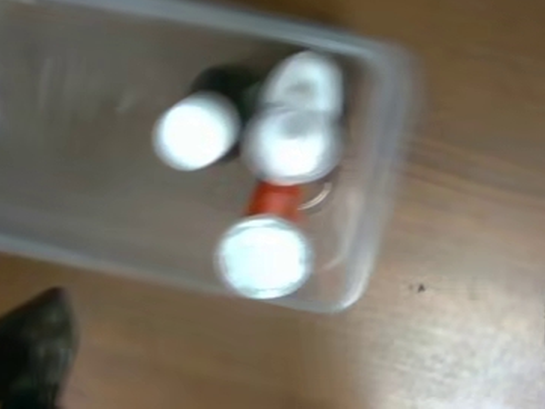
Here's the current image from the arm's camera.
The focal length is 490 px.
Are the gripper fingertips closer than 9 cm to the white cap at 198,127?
No.

